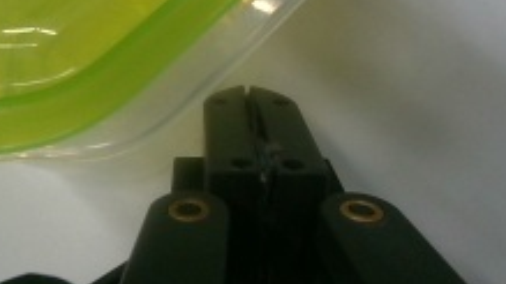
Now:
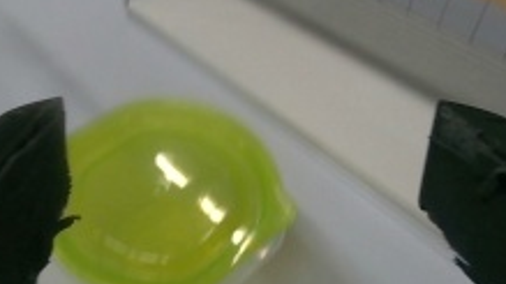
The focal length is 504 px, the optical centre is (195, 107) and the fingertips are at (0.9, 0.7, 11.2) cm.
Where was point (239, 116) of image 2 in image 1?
out of view
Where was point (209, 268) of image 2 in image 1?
[134, 39]
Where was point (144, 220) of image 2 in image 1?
out of view
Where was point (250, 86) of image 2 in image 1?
out of view
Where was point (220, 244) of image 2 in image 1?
out of view
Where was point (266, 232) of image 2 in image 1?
out of view
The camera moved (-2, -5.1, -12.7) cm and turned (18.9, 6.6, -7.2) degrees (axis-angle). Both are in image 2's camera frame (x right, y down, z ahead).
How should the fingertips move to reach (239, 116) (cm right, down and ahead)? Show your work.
Same point in image 1: out of view, so can't triangulate
Depth ≈ 33.6 cm
Right of the camera = (x − centre x) × depth ÷ focal length = (239 − 195) × 33.6 ÷ 504 = 2.9 cm
Down from the camera = (y − centre y) × depth ÷ focal length = (116 − 107) × 33.6 ÷ 504 = 0.6 cm
Offset = (right, down, depth) − fingertips = (2.9, 0.6, 33.6) − (0.9, 0.7, 11.2) = (2.0, -0.1, 22.4) cm
Between the fingers? no
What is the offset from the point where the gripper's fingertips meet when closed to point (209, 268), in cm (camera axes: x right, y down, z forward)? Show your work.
Same point in image 1: (134, 39)
Lens distortion: small
With the camera's turn undone = (134, 39) rotated by (-18.9, -6.6, 7.2) degrees = (72, 196)
Parallax in x = 72 − 209 = -137 px
Pixels from centre = 72 − 195 = -123 px
Depth = (focal length × move right − pixels from centre × move ahead) ÷ parallax = (504 × (-2) − (-123) × (-12.7)) ÷ (-137) = (-1008 − 1562.1) ÷ (-137) = -2570.1 ÷ (-137) = 18.8 cm
Right of the camera = (x − centre x) × depth ÷ focal length = (209 − 195) × 18.8 ÷ 504 = 0.5 cm
Down from the camera = (y − centre y) × depth ÷ focal length = (268 − 107) × 18.8 ÷ 504 = 6.0 cm
Offset = (right, down, depth) − fingertips = (0.5, 6.0, 18.8) − (0.9, 0.7, 11.2) = (-0.4, 5.3, 7.6) cm
Between the fingers? no
